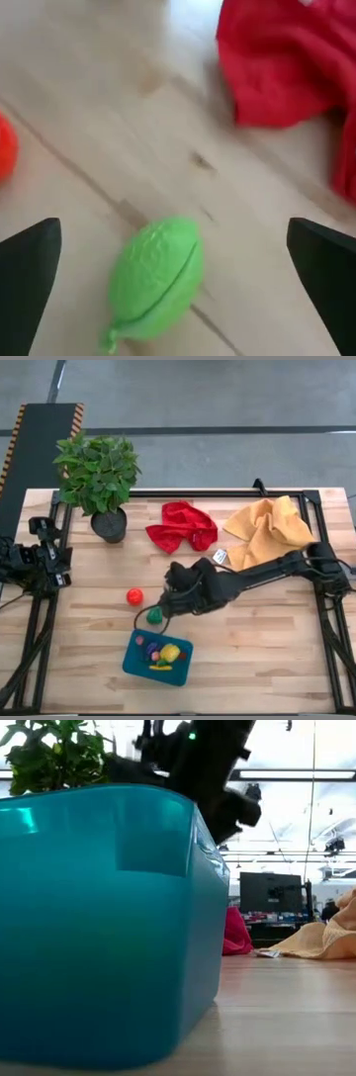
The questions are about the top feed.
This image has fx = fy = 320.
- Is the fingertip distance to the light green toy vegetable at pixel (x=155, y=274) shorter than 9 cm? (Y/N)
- Y
